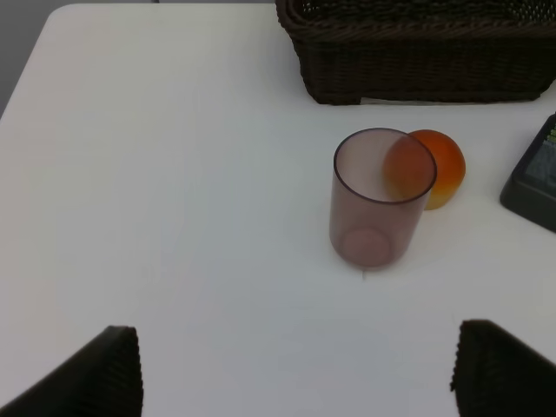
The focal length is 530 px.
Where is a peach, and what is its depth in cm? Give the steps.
Location: (448, 165)
Edge pixels: (434, 130), (448, 200)
Size in the image = √((448 - 434)² + (200 - 130)²) = 71 px
Real size ≈ 6.1 cm
Distance from the camera = focal length · real size / size in the image = 530 · 6.1 / 71 = 45.5 cm
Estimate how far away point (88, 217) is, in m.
0.462
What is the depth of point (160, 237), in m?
0.449
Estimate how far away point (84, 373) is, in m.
0.092
